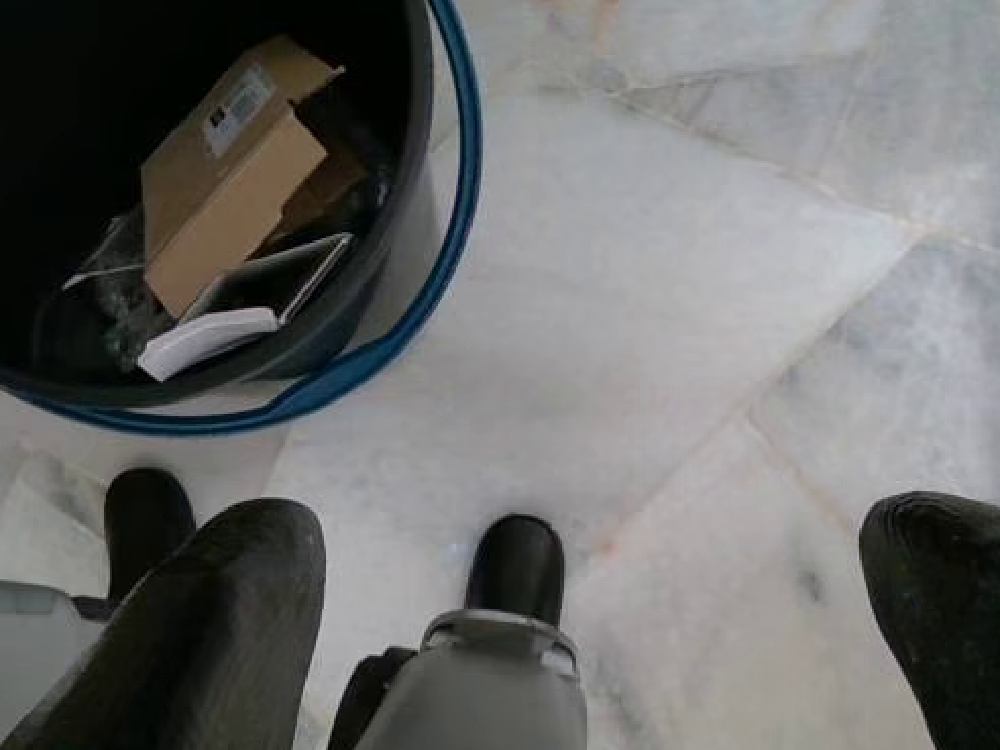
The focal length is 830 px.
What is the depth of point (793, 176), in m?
0.630
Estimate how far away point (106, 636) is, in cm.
6.8
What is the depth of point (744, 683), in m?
0.638
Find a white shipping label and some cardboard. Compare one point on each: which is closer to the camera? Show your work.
White shipping label: pixel (233, 113), depth ≈ 45.7 cm
Cardboard: pixel (218, 182), depth ≈ 40.3 cm
Compare the depths: 40.3 < 45.7
Answer: cardboard
